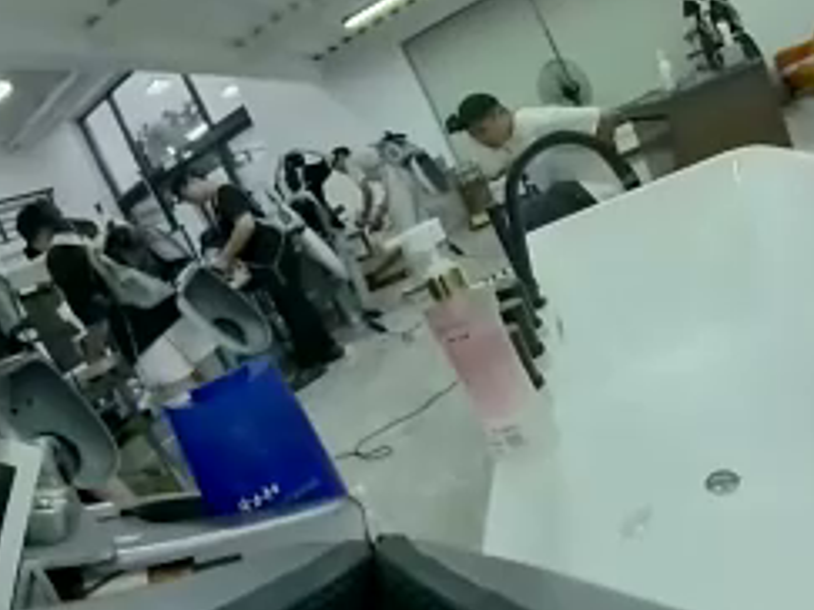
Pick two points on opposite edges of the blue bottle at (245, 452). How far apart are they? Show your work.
Physical size ≈ 5.2 cm
Edges: (195, 478), (309, 421)
Size in the image = √((309 − 195)² + (478 − 421)²) = 127 px
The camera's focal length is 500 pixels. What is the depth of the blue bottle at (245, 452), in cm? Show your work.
Depth = focal length × physical size / size in the image = 500 × 5.2 / 127 = 20.5 cm
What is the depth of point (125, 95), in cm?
430.8
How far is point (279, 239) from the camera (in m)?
2.92
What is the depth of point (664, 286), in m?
1.30
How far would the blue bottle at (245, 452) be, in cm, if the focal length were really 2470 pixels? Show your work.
Depth = focal length × physical size / size in the image = 2470 × 5.2 / 127 = 101.1 cm
